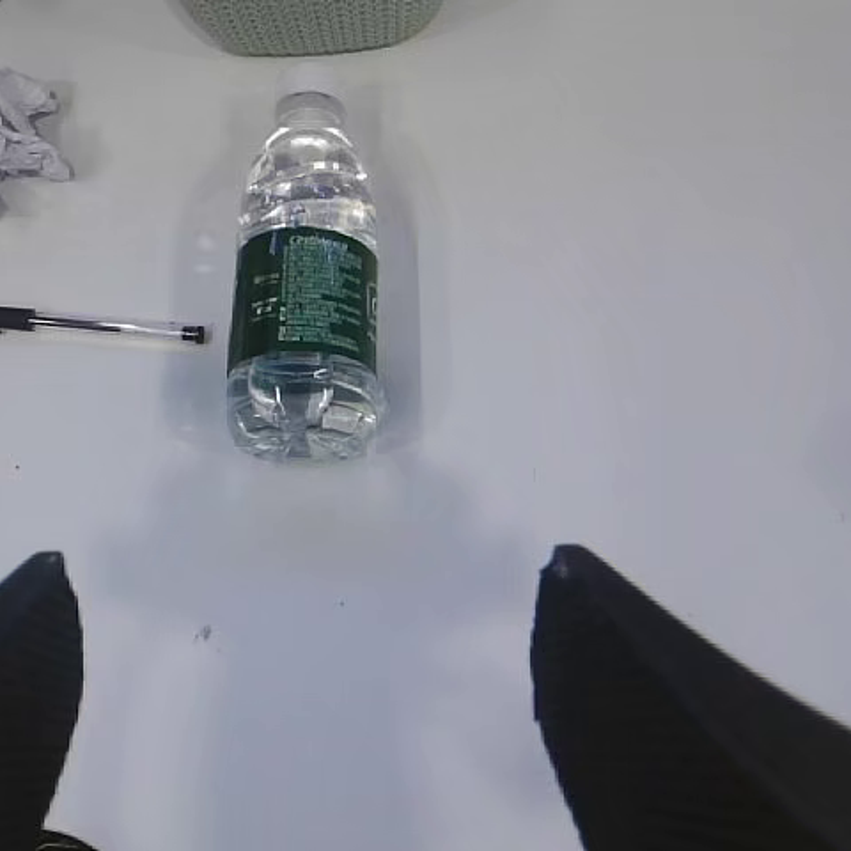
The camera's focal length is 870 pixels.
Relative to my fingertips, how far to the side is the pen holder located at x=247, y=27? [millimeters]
Left 18 millimeters.
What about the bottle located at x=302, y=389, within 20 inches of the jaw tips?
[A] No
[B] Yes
B
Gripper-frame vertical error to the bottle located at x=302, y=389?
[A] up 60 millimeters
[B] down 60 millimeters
B
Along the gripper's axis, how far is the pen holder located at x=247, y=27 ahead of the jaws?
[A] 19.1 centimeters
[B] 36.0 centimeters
B
